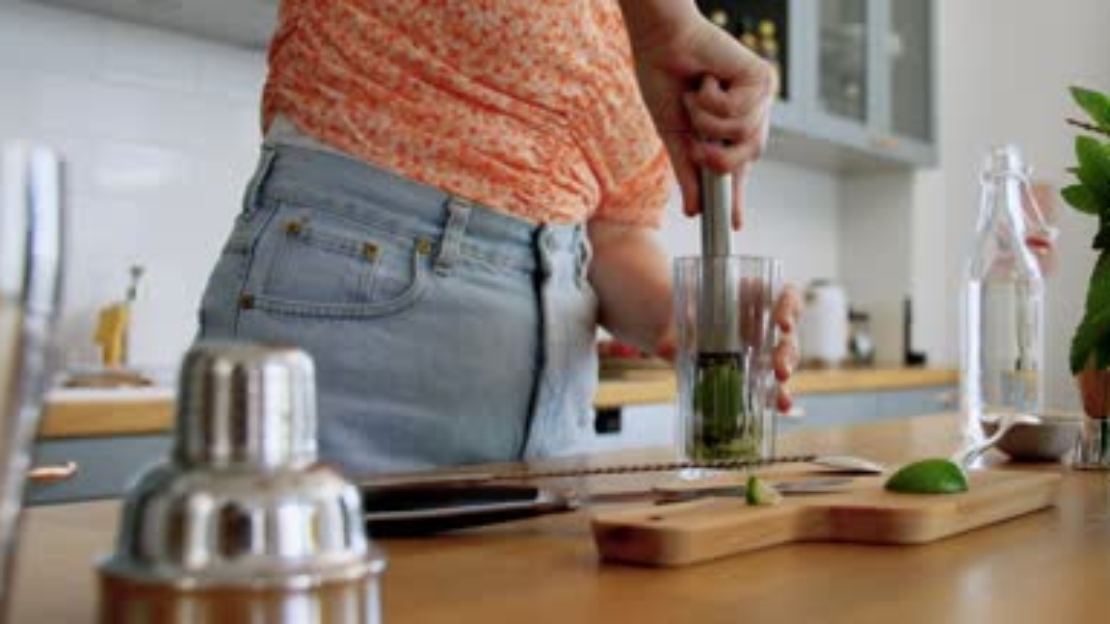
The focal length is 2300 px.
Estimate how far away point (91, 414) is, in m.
2.356
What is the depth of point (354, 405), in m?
1.777
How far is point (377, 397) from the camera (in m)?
1.784
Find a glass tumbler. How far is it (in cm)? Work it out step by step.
Position in the image: (726, 356)
Edges: (724, 457), (726, 258)
Size in pixels = √((726 - 724)² + (457 - 258)²) = 199 px
Actual size ≈ 13.7 cm
Distance = focal length · actual size / size in pixels = 2300 · 13.7 / 199 = 158.3 cm
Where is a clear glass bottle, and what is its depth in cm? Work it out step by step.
Position in the image: (1001, 304)
Edges: (978, 440), (1007, 145)
Size in pixels = √((1007 - 978)² + (440 - 145)²) = 296 px
Actual size ≈ 24.3 cm
Distance = focal length · actual size / size in pixels = 2300 · 24.3 / 296 = 188.8 cm
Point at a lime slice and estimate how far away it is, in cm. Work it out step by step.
Position in the image: (929, 478)
Edges: (885, 483), (964, 478)
Size in pixels = √((964 - 885)² + (483 - 478)²) = 79 px
Actual size ≈ 4.8 cm
Distance = focal length · actual size / size in pixels = 2300 · 4.8 / 79 = 139.7 cm
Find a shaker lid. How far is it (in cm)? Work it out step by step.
Position in the image: (247, 405)
Edges: (180, 403), (316, 414)
Size in pixels = √((316 - 180)² + (414 - 403)²) = 136 px
Actual size ≈ 5.8 cm
Distance = focal length · actual size / size in pixels = 2300 · 5.8 / 136 = 98.1 cm
